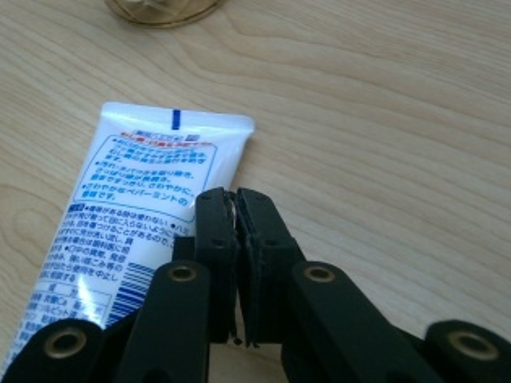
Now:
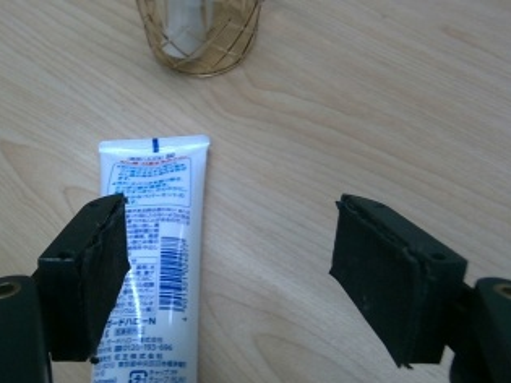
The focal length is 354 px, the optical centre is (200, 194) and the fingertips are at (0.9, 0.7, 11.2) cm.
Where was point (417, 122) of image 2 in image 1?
[481, 58]
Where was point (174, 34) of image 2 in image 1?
out of view
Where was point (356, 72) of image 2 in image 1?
[382, 0]
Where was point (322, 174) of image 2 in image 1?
[340, 143]
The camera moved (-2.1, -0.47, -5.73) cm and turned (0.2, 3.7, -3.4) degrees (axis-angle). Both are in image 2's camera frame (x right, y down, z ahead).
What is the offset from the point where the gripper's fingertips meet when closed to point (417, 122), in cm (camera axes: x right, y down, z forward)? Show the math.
Match in image 1: (481, 58)
Lens distortion: small
Without the rotation = (481, 58) rotated by (-0.2, -3.7, 3.4) degrees = (452, 81)
Parallax in y = 81 - 122 = -41 px
Pixels from centre = 81 - 194 = -113 px
Depth = (focal length * move down - pixels from centre * move ahead) / parallax = (354 * (-0.47) - (-113) * (-5.73)) / (-41) = (-166.38 - 647.49) / (-41) = -813.87 / (-41) = 19.9 cm
Right of the camera ~ 12.4 cm
Down from the camera ~ -4.1 cm
Offset = (right, down, depth) - fingertips = (12.4, -4.1, 19.9) - (0.9, 0.7, 11.2) = (11.5, -4.8, 8.7) cm
Between the fingers? no
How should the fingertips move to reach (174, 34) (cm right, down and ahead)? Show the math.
Match in image 1: out of view, so can't triangulate
Estimated depth ~ 19.8 cm
Right of the camera = (x - centre x) * depth / focal length = (174 - 200) * 19.8 / 354 = -1.5 cm
Down from the camera = (y - centre y) * depth / focal length = (34 - 194) * 19.8 / 354 = -8.9 cm
Offset = (right, down, depth) - fingertips = (-1.5, -8.9, 19.8) - (0.9, 0.7, 11.2) = (-2.4, -9.6, 8.6) cm
Between the fingers? no
